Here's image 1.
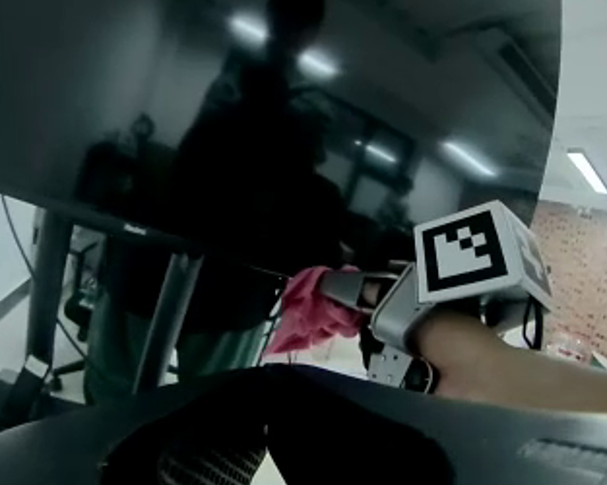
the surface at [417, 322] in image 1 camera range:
19.2 centimeters.
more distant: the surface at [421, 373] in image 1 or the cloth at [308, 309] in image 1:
The cloth at [308, 309] in image 1.
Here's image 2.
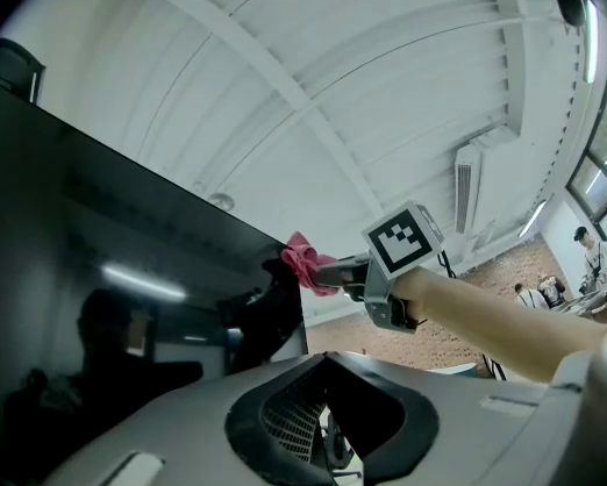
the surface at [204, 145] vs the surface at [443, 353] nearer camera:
The surface at [204, 145].
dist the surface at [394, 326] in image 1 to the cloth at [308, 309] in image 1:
12.4 centimeters.
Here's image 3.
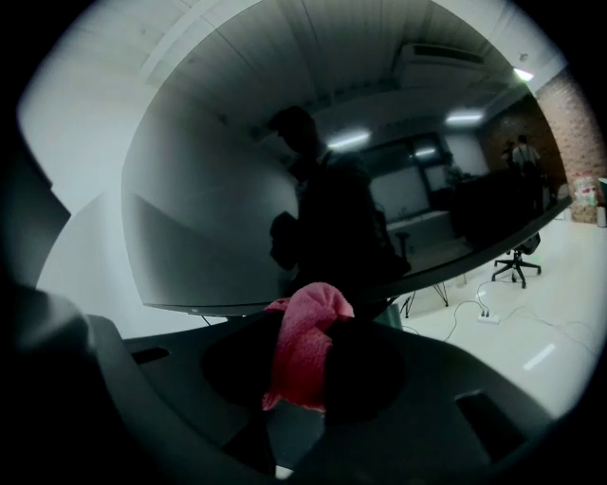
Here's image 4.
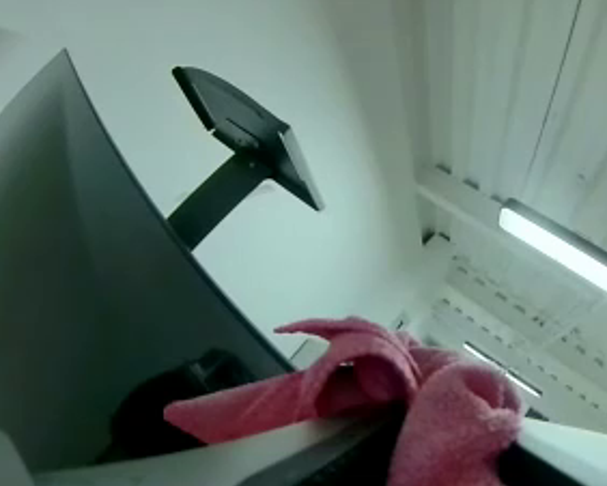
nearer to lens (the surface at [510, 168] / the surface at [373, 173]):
The surface at [510, 168].
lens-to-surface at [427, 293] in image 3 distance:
127.2 centimeters.
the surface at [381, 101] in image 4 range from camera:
148.5 centimeters.
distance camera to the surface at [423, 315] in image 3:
107.9 centimeters.
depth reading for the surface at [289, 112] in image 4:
124.1 centimeters.
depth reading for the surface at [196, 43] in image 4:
90.4 centimeters.
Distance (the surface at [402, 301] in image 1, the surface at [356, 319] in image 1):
9.0 centimeters.
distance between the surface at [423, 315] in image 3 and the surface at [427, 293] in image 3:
31.8 centimeters.
